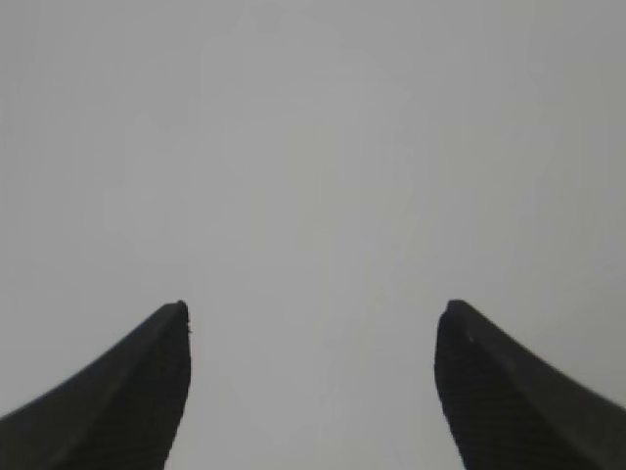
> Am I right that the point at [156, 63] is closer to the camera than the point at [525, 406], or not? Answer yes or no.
no
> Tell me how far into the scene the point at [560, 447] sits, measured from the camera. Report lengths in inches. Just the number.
2.8
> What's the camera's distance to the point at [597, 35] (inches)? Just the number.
16.0
